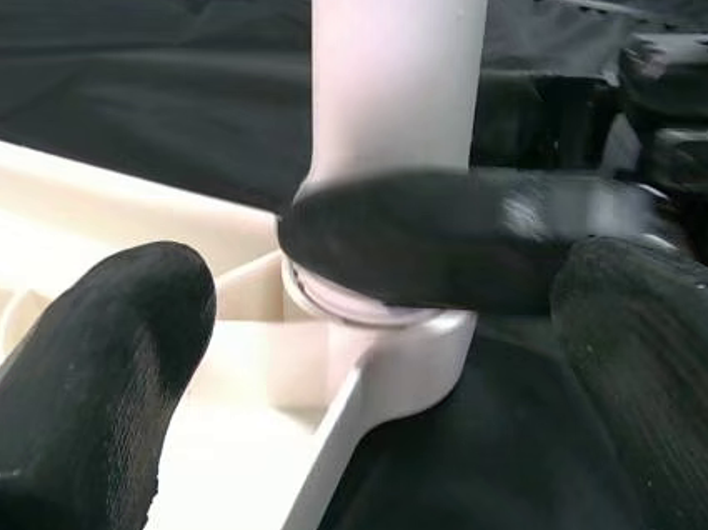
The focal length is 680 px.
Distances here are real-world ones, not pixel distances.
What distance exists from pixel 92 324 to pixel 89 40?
0.325 metres

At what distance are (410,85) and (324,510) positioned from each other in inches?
3.92

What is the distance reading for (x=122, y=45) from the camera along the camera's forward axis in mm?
346

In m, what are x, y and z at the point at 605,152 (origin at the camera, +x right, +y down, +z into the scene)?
(0.057, -0.026, 0.155)

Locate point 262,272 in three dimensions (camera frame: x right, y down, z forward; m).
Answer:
(-0.023, 0.002, 0.170)

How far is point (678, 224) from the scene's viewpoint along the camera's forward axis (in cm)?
12.4

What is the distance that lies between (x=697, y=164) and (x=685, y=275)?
54 mm

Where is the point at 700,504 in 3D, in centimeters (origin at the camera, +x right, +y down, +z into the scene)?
(3.4, 2.4, 6.9)

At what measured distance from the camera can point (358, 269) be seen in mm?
134

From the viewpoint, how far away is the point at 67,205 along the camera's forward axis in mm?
197

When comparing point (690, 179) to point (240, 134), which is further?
point (240, 134)

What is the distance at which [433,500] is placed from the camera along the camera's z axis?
17.1 cm

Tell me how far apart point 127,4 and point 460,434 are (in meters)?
0.334

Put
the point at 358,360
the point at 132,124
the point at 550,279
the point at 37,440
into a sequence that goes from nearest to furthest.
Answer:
the point at 37,440, the point at 550,279, the point at 358,360, the point at 132,124

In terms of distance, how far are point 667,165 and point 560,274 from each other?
0.042 m

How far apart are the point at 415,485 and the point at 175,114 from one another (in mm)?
199

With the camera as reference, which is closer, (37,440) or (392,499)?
(37,440)

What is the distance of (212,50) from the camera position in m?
0.353

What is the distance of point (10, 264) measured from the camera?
0.194m

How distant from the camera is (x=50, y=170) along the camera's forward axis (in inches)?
7.71

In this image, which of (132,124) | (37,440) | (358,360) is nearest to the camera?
(37,440)

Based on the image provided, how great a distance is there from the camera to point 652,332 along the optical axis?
77 millimetres

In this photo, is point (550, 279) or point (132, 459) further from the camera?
point (550, 279)
